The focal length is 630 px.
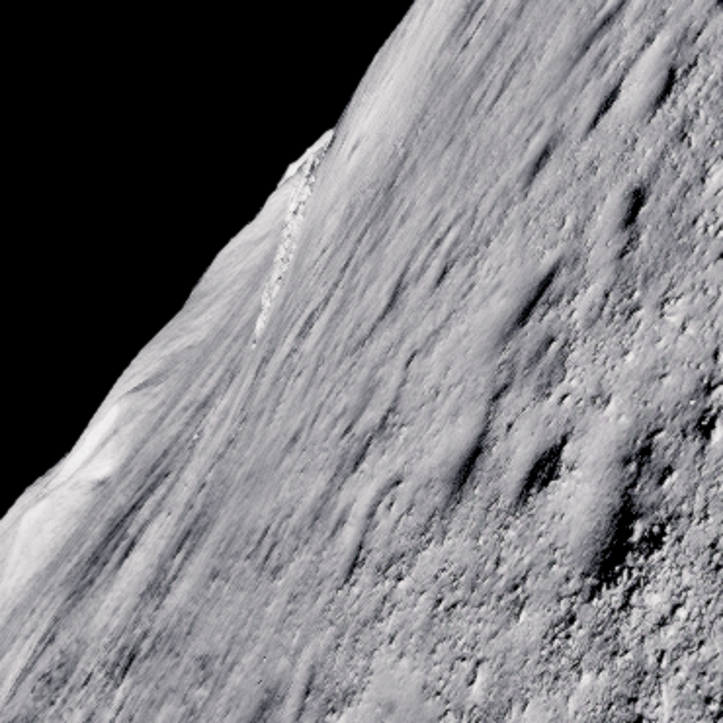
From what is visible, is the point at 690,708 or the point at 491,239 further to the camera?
the point at 491,239

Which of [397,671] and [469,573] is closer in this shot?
[469,573]

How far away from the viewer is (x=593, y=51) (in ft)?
24.8

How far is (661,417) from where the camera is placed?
3.88 meters

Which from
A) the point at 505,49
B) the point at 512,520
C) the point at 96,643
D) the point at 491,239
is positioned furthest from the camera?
the point at 96,643

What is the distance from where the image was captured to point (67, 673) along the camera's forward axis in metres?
34.7

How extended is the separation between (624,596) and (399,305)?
23.9ft

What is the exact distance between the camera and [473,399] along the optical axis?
6384mm

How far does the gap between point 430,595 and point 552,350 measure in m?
2.33

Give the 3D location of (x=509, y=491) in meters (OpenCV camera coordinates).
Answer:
(1.18, 1.01, 5.09)

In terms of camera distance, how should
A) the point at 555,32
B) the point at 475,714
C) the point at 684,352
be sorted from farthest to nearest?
the point at 555,32 → the point at 475,714 → the point at 684,352

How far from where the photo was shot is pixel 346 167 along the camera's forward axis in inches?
948

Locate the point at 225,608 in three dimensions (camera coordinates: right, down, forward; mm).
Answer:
(-2522, 4537, 12140)

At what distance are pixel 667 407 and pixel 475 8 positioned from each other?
16656mm

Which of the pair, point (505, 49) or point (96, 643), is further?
point (96, 643)

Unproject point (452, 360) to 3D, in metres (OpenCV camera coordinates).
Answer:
(1.07, -0.04, 7.34)

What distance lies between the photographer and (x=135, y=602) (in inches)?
1057

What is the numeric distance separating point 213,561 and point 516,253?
11.5 m

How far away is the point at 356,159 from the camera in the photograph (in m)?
23.1

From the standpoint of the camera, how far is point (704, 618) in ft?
10.1

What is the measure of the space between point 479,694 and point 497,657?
0.88ft

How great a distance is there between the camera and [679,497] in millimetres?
3513

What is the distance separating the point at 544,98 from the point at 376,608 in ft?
22.6
